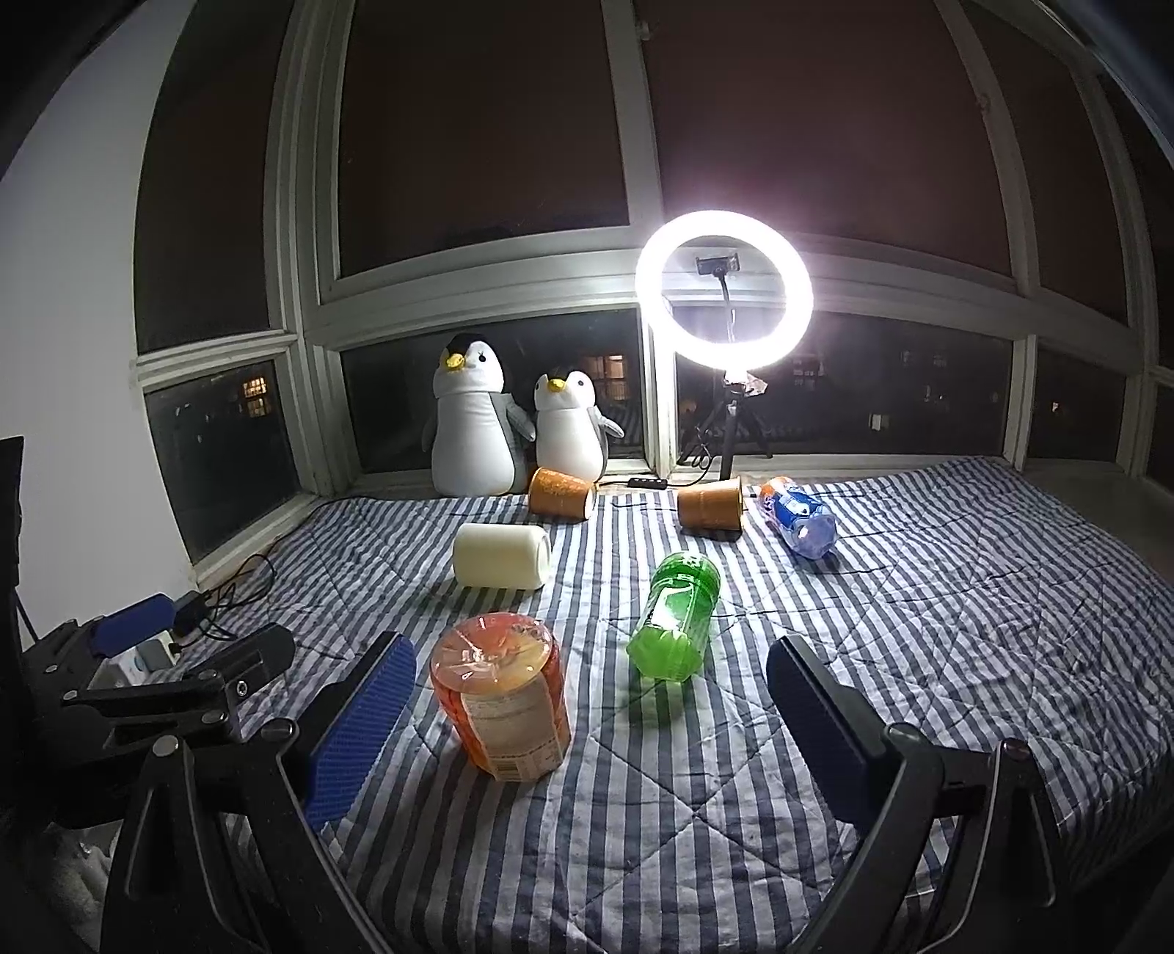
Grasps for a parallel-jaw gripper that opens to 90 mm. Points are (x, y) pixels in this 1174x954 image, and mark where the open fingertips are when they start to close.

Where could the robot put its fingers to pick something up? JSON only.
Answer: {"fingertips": [[433, 697], [565, 665]]}

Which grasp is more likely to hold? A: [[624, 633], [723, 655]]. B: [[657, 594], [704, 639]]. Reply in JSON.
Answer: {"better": "A", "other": "too_narrow"}

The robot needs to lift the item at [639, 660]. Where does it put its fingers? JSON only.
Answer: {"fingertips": [[638, 608], [723, 621]]}

